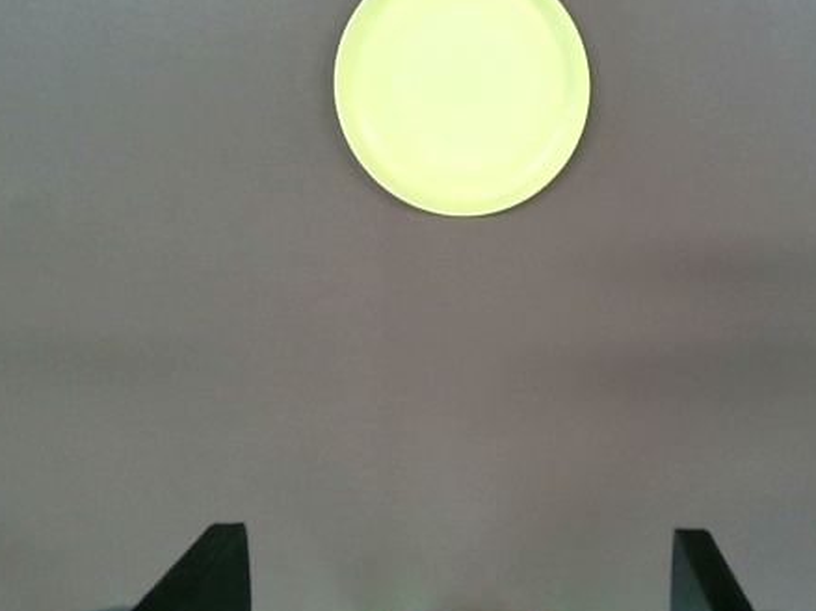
Input: In the gripper's own frame, what is the left/right and up/down move toward the yellow plate at (463, 69)? Reply in plain English.
Output: 2.4 centimeters to the left and 17.4 centimeters up in the tool frame.
Input: In the direction the gripper is pointing, how far off is the yellow plate at (463, 69)? Reply in plain English.
Output: About 38.6 centimeters along the axis.
